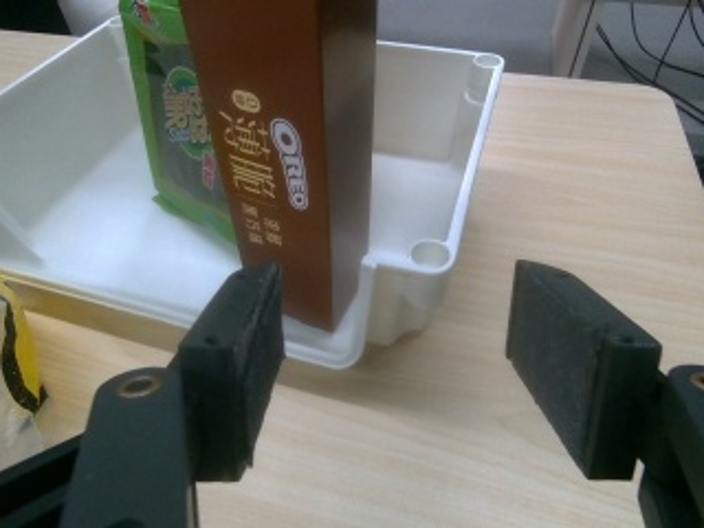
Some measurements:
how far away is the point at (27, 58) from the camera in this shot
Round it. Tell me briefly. 51 cm, roughly.
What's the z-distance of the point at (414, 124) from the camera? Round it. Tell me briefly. It's about 35 cm away.
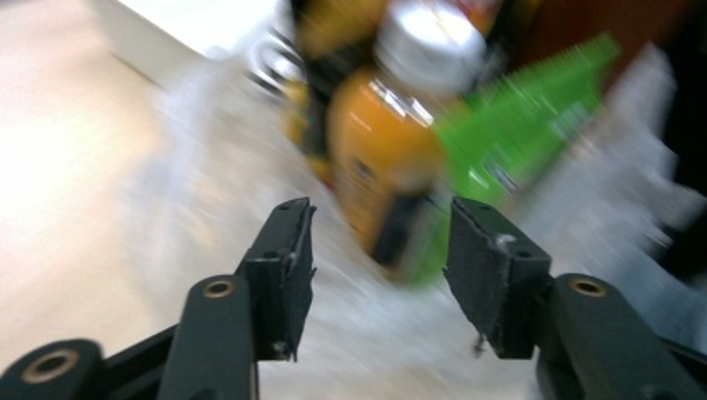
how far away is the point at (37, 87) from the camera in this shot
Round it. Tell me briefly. 32 cm, roughly.
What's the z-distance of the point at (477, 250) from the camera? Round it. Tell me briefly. It's about 8 cm away.
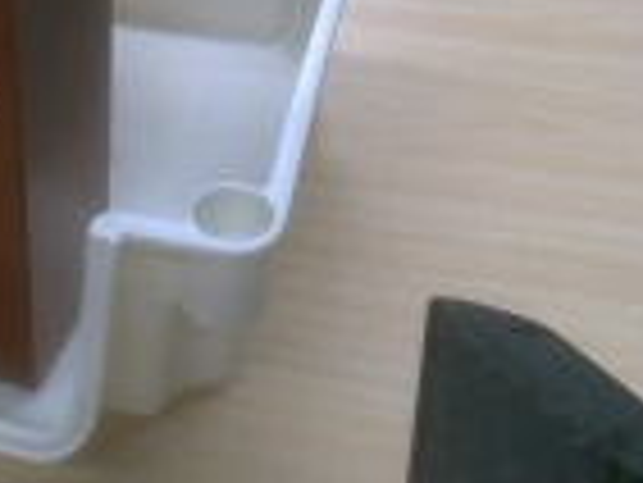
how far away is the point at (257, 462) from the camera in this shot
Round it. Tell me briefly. 25 cm, roughly.
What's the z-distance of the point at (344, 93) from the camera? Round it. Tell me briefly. It's about 35 cm away.
